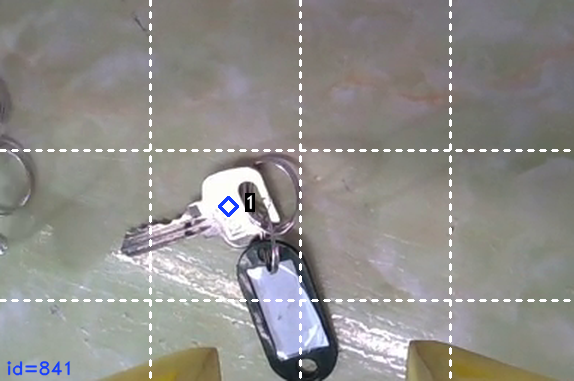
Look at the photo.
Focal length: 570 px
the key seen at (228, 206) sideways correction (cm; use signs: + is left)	+2.4
